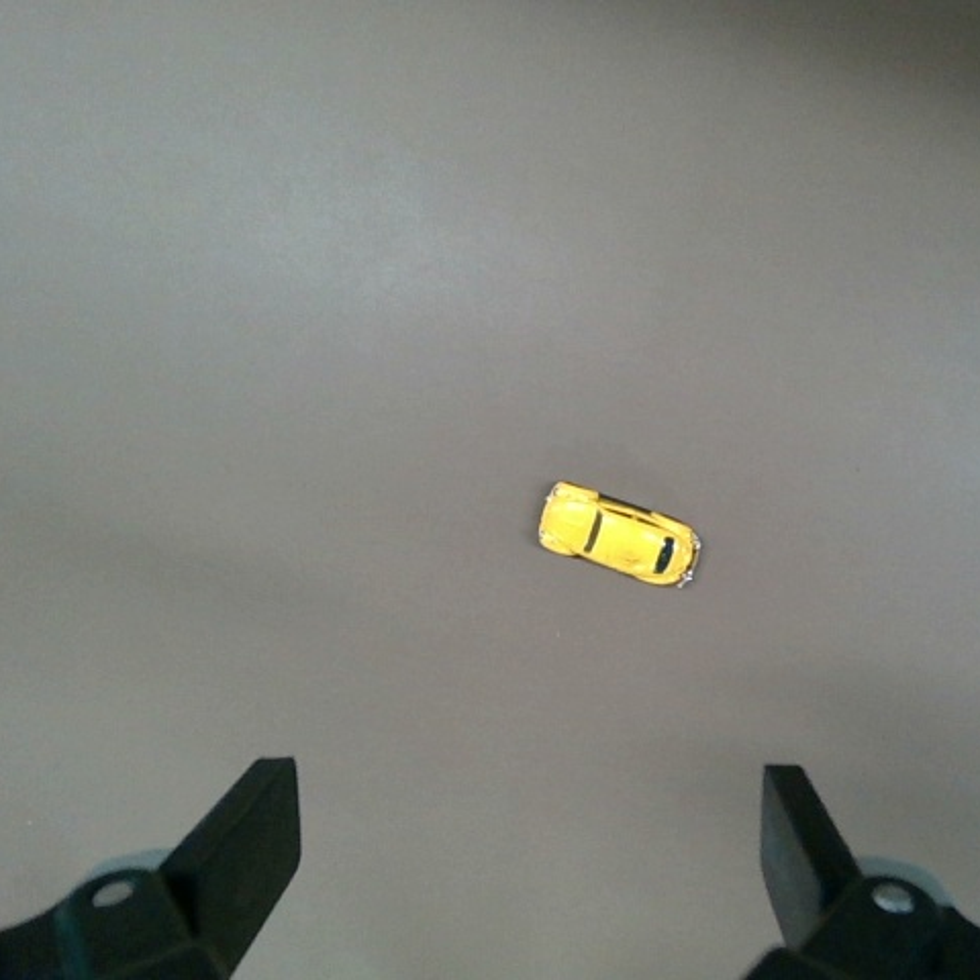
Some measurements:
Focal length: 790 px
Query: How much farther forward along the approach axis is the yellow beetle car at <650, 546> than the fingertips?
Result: About 0.355 m.
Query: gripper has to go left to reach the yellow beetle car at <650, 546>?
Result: No.
